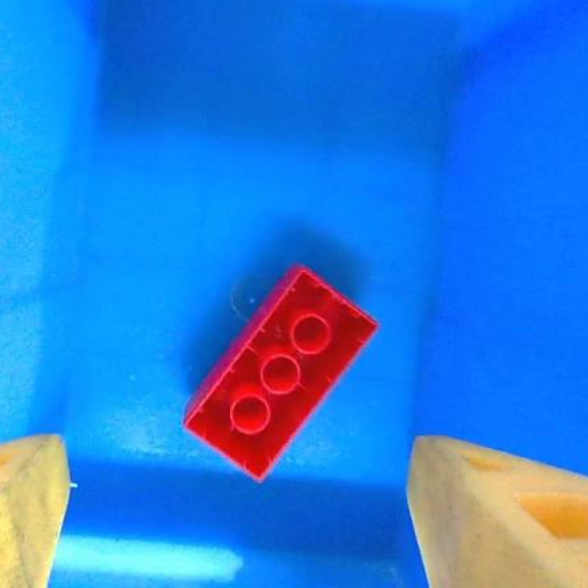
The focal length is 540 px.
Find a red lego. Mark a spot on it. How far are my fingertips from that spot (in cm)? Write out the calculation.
Where the fingertips would meet: pixel (236, 428), depth: about 9.5 cm
Red lego: pixel (298, 343), depth: about 17.3 cm
Ahead = object depth - fingertip depth = 17.3 - 9.5 = 7.8 cm
Right of the fingertips: about 2.1 cm
Down from the fingertips: about -0.3 cm
Straight-line distance = sqrt(ahead^2 + right^2 + down^2) = sqrt(7.8^2 + 2.1^2 + (-0.3)^2) = 8.1 cm
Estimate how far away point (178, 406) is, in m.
0.194
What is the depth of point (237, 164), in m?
0.189
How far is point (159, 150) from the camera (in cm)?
18.8
